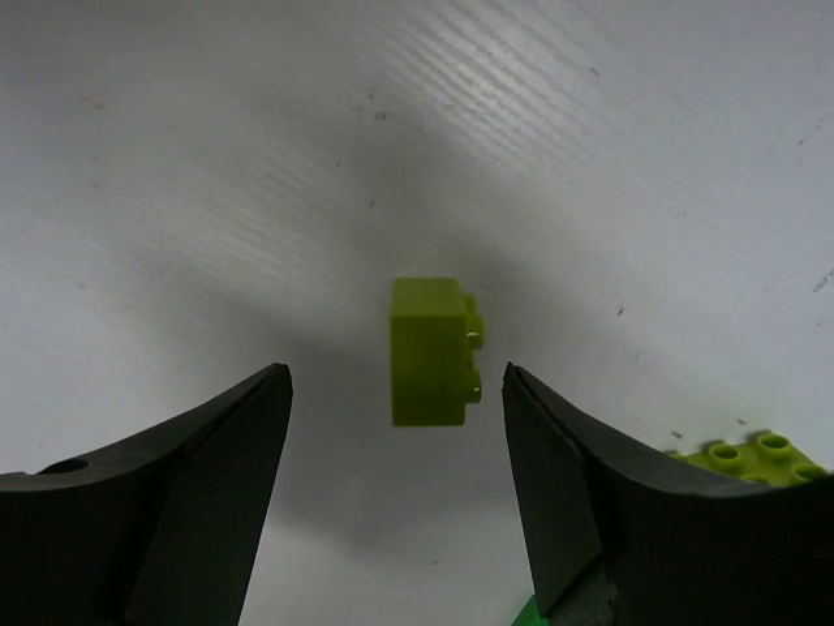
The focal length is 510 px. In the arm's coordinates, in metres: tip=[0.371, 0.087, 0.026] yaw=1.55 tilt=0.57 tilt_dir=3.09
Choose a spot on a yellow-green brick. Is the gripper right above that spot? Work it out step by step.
Yellow-green brick: at (431, 352)
Spot straight below the gripper: (395, 377)
Offset right in the picture ≈ 0.010 m
Offset up in the picture ≈ 0.015 m
Picture right, in the arm's axes = (cos(yaw), sin(yaw)) = (cos(1.55), sin(1.55)) = (0.021, 1.000)
Picture up, in the arm's axes = (-sin(yaw), cos(yaw)) = (-1.000, 0.021)
Move = offset right × picture right + offset up × picture up = 0.010 × (0.021, 1.000) + 0.015 × (-1.000, 0.021) = (-0.015, 0.010) m
Target = tip + move = (0.371, 0.087) + (-0.015, 0.010) = (0.356, 0.097) m
Length of the move = √((-0.015)² + 0.010²) = 0.018 m
Lined up (within 0.02 m)? 0.018 < 0.02, so yes
